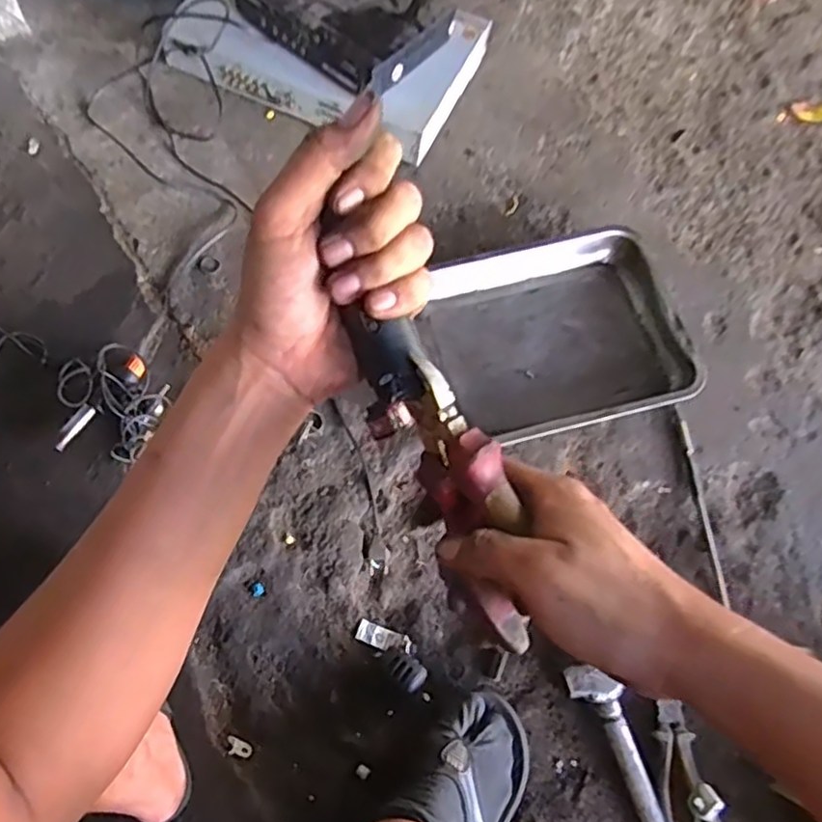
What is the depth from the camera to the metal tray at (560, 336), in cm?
88.6
